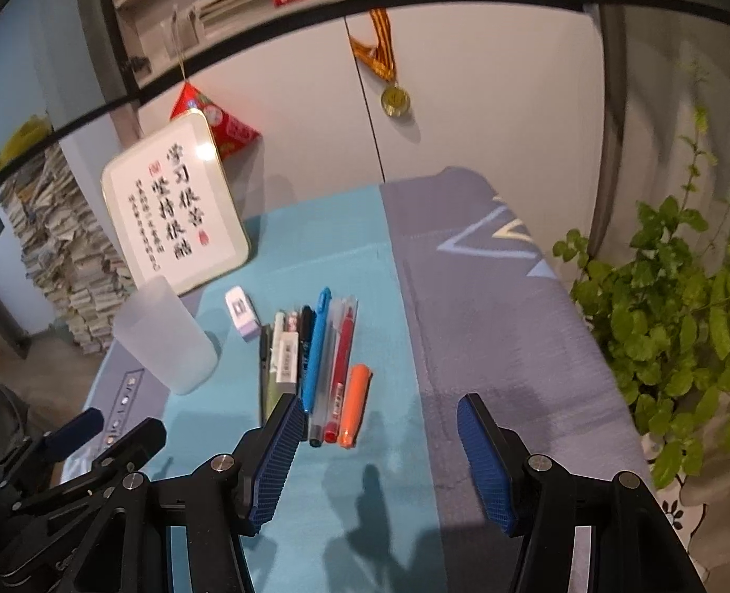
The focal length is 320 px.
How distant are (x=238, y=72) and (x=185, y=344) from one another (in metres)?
0.56

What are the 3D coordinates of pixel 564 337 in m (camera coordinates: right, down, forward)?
(0.161, 0.031, 0.226)

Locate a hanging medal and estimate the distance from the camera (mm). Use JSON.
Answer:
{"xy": [395, 99], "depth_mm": 545}

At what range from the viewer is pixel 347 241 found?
1.307 feet

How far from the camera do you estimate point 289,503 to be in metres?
0.18

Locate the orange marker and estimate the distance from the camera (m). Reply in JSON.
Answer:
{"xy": [354, 401], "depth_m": 0.225}

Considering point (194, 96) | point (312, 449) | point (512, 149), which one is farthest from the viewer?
point (512, 149)

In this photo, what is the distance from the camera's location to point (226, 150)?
577 millimetres

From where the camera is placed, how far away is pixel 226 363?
0.30 metres

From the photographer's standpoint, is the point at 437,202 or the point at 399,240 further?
the point at 437,202

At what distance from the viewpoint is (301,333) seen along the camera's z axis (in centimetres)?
29.0

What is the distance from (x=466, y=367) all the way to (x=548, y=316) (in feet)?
0.29

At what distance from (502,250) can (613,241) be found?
0.69m

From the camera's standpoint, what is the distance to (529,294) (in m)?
0.27

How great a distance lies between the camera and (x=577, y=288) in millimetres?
500

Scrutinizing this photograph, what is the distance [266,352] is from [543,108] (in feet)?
2.29

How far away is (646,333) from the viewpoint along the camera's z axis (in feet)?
1.15

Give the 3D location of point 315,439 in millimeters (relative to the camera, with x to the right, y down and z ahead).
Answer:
(-36, 102, 214)
